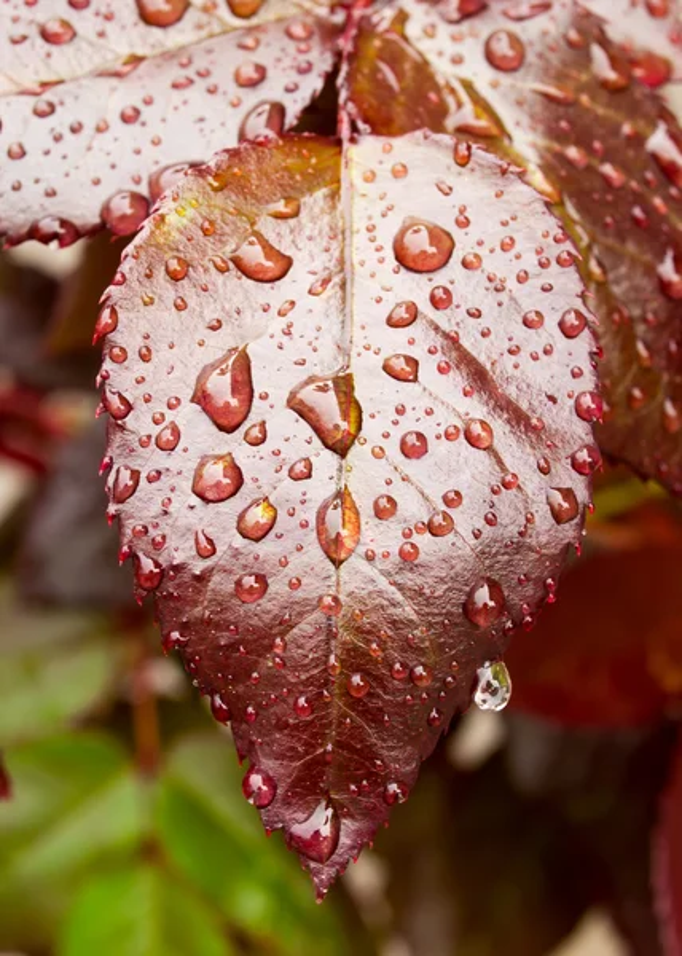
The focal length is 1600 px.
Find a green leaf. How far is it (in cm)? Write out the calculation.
Pixel: (236, 853)
Endpoints: (169, 756), (309, 952)
Apparent span = sqrt((309 - 169)^2 + (952 - 756)^2) = 241 px
True span: about 2.6 cm
Distance from the camera = focal length * true span / apparent span = 1600 * 2.6 / 241 = 17.3 cm
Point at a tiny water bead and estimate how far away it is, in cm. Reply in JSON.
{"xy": [227, 389], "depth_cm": 9.6}
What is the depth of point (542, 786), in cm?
19.4
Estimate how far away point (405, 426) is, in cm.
9.8
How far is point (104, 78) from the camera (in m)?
0.110
